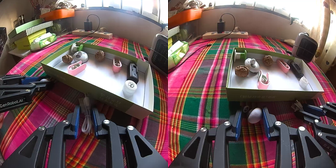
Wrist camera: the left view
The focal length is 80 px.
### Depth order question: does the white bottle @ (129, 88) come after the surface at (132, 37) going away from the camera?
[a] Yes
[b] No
[b]

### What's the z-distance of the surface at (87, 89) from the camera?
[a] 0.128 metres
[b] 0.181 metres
[a]

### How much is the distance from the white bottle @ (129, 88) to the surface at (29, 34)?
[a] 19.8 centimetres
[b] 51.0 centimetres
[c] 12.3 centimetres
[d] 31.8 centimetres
[b]

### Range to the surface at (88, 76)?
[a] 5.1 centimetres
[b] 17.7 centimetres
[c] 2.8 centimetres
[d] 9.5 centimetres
[b]

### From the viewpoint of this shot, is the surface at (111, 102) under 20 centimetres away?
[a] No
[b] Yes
[b]

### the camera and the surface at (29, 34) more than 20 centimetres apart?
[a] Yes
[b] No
[a]

